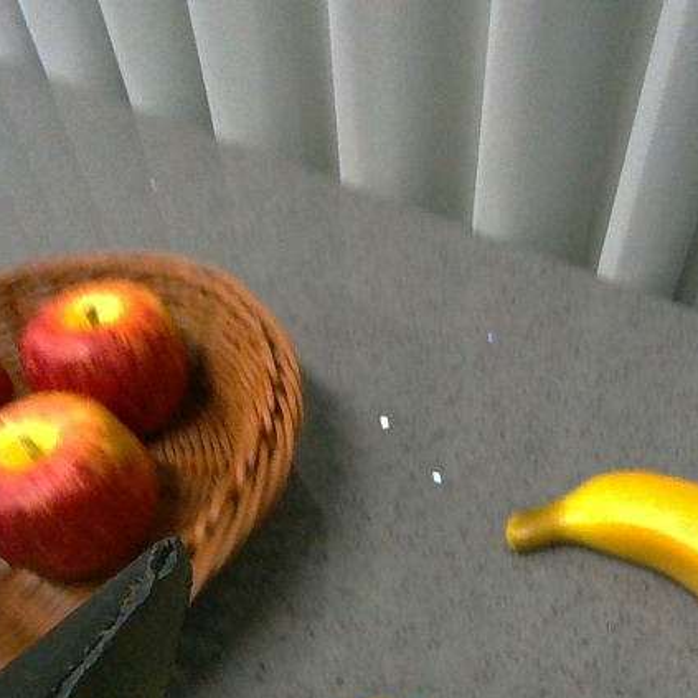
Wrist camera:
If the wrist camera were remounted upside down, on which side of the apple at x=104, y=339 would the gripper show up in its photos, left or right? -> Left.
In the camera's view, which direction should the gripper travel to get farther from the banana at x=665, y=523, right or left? -> Left.
Is it false or true that the banana lies on the side of the apple opposite the right? -> False.
